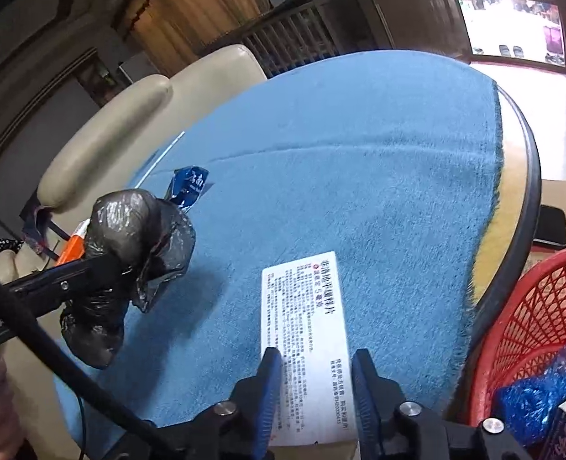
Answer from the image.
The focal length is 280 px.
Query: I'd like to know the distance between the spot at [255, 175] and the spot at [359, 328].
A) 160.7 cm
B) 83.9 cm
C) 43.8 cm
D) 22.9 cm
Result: D
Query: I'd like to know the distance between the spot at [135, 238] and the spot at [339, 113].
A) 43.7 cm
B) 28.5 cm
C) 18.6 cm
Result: B
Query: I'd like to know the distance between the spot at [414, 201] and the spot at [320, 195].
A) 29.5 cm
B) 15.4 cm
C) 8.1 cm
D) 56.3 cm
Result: C
